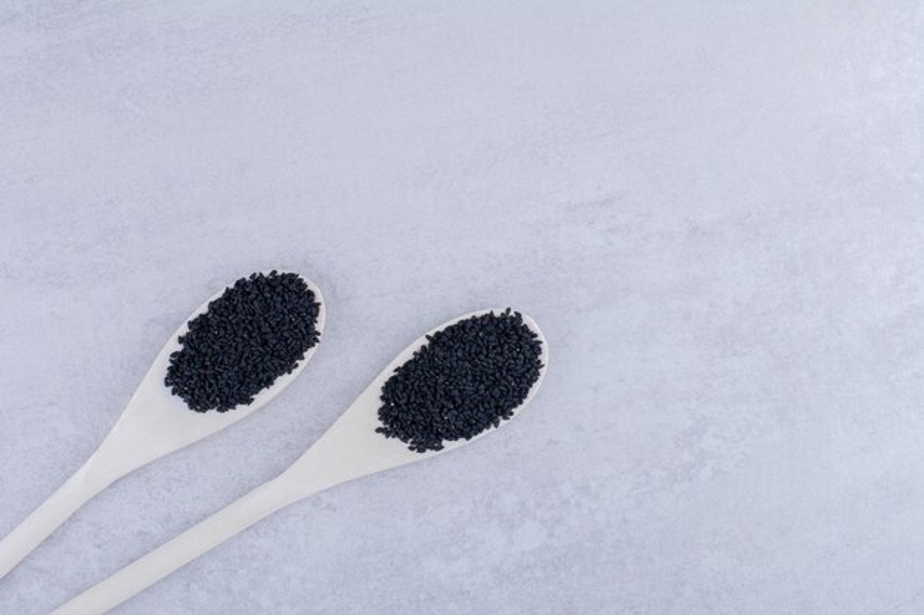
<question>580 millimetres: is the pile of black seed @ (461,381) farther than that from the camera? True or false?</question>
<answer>false</answer>
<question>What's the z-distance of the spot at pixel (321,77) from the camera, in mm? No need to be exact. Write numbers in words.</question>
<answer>four hundred seventy-two millimetres</answer>
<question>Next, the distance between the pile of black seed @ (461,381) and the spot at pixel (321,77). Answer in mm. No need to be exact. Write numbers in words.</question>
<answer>one hundred seven millimetres</answer>
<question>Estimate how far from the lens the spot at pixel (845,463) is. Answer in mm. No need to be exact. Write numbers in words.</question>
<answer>four hundred seventy-three millimetres</answer>
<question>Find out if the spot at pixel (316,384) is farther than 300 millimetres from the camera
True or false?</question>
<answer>true</answer>
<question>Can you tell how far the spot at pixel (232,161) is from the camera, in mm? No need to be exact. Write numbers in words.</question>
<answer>four hundred seventy-one millimetres</answer>
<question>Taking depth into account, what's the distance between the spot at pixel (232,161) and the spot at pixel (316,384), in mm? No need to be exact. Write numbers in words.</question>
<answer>seventy-five millimetres</answer>
